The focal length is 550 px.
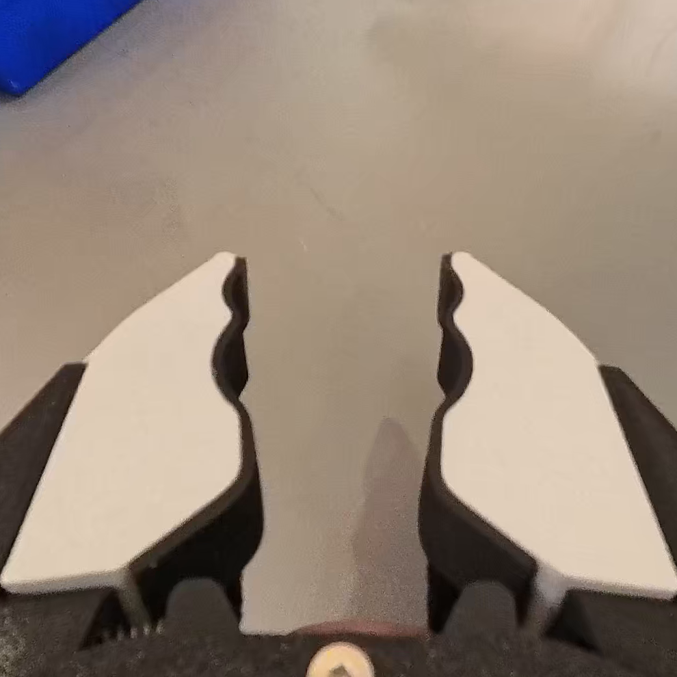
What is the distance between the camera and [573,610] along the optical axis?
6.3 cm

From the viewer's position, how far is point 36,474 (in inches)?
2.94

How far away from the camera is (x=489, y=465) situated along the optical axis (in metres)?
0.076

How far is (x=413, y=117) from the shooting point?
0.920 feet

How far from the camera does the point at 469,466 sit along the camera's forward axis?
0.247 ft

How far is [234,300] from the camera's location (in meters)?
0.115

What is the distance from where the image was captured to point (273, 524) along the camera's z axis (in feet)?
0.624

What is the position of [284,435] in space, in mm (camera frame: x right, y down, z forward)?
(-20, 34, 206)

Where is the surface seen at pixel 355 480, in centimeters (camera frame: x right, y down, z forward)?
(0.6, 4.7, 19.1)

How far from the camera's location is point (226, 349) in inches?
3.80

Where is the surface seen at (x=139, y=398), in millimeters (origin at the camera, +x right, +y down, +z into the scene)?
(-30, 9, 86)

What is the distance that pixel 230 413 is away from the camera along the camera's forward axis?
83 mm
